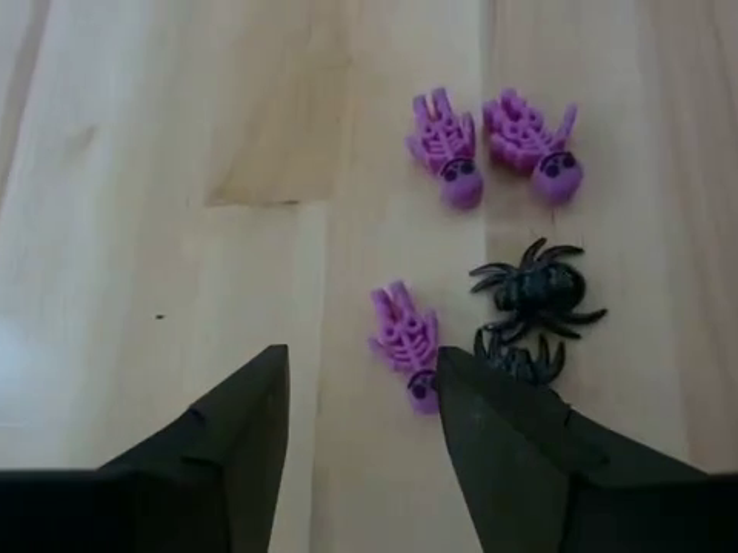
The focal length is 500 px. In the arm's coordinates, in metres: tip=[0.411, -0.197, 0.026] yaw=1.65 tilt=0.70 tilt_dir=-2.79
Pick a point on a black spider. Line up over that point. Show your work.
Black spider: at (541, 284)
Going straight down, the gripper lands at: (380, 382)
Gap right in the picture ~ 0.044 m
Gap up in the picture ~ 0.024 m
Picture right, in the arm's axes = (cos(yaw), sin(yaw)) = (cos(1.65), sin(1.65)) = (-0.079, 0.997)
Picture up, in the arm's axes = (-sin(yaw), cos(yaw)) = (-0.997, -0.079)
Move = gap right * picture right + gap up * picture up = 0.044 * (-0.079, 0.997) + 0.024 * (-0.997, -0.079) = (-0.027, 0.042) m
Goal = tip + move = (0.411, -0.197) + (-0.027, 0.042) = (0.384, -0.155) m
Length of the move = sqrt((-0.027)**2 + 0.042**2) = 0.050 m
Lined up before the move (within 0.02 m)? 0.050 >= 0.02, so no
